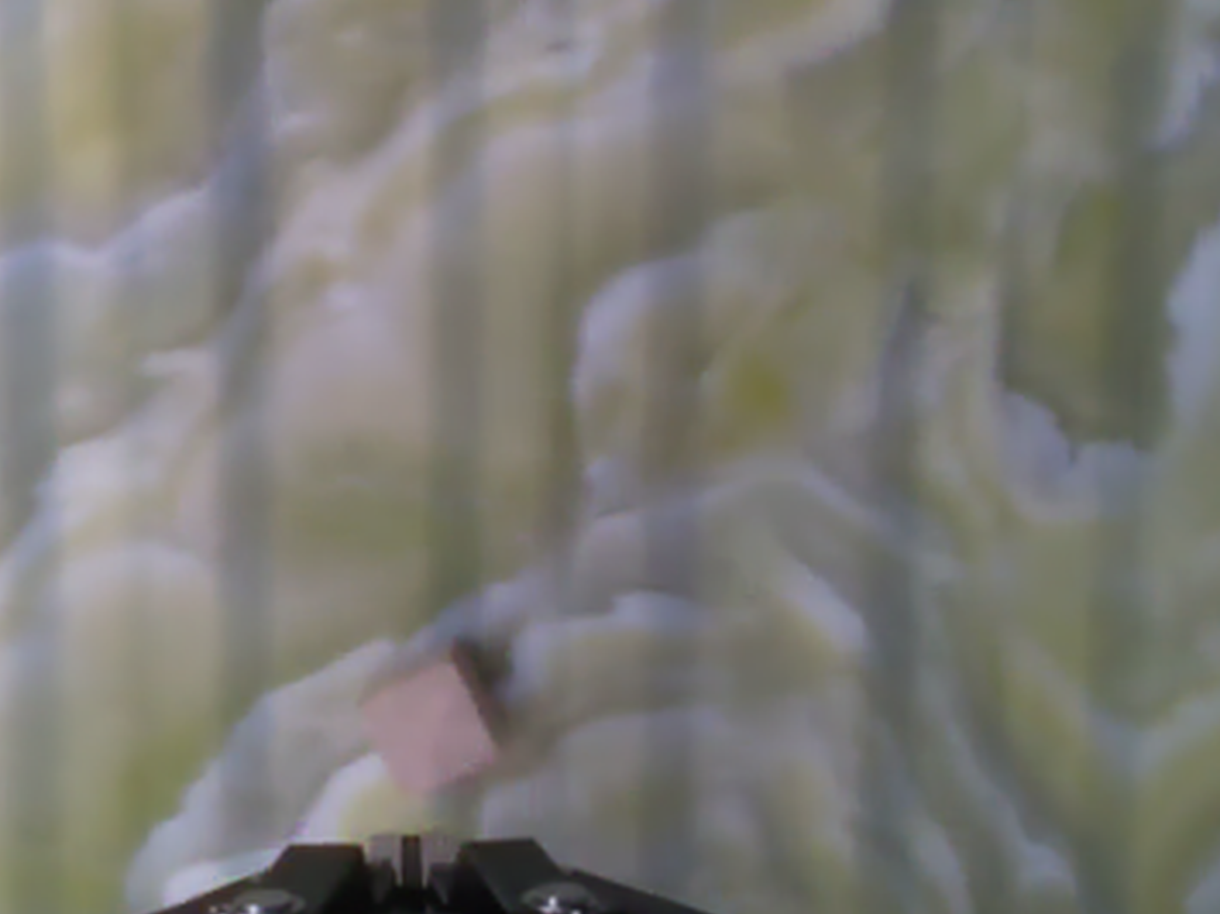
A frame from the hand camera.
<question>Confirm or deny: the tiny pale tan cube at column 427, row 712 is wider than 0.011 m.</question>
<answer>Yep.</answer>
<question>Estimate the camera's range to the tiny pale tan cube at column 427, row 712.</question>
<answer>28.9 cm.</answer>
